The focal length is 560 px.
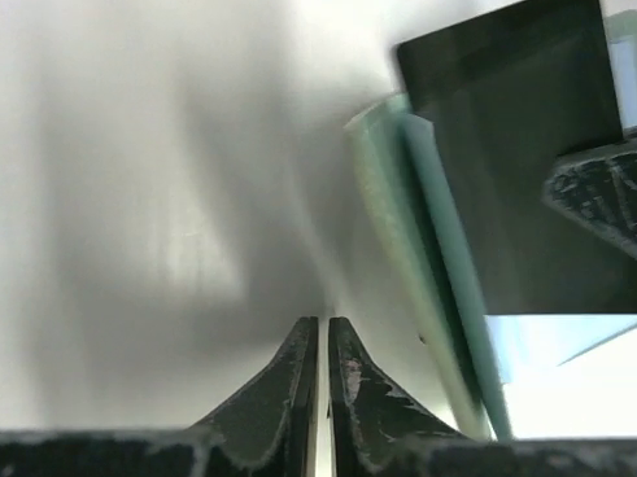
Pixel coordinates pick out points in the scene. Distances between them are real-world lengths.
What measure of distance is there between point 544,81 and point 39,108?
11.5cm

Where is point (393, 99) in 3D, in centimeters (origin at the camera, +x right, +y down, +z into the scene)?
(2.1, -3.9, 15.9)

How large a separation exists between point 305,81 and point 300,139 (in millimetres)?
15

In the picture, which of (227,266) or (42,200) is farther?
(227,266)

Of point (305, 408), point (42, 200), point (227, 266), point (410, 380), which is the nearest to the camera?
point (305, 408)

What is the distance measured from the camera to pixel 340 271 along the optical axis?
0.157 metres

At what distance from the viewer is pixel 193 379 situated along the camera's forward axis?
14.0cm

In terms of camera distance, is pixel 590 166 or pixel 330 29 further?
pixel 330 29

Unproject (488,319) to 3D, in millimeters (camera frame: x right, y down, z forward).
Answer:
(51, 24, 166)

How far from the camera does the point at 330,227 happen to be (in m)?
0.155

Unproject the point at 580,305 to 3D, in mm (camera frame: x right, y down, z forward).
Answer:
(72, 18, 152)

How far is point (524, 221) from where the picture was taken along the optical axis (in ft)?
0.488

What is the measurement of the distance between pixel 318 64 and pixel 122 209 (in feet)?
0.208

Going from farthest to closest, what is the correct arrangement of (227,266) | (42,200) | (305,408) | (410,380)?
1. (410,380)
2. (227,266)
3. (42,200)
4. (305,408)

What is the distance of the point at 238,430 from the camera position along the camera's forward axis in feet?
0.248

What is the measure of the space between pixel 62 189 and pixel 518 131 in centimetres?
10.9

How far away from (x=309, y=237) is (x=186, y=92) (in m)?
0.048

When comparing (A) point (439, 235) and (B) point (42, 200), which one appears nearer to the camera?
(B) point (42, 200)

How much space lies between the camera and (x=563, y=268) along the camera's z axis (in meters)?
0.149

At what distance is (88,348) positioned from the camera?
0.420 ft

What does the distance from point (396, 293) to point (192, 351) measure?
0.205 ft

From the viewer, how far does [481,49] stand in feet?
0.466

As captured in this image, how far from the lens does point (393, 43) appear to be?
161 mm
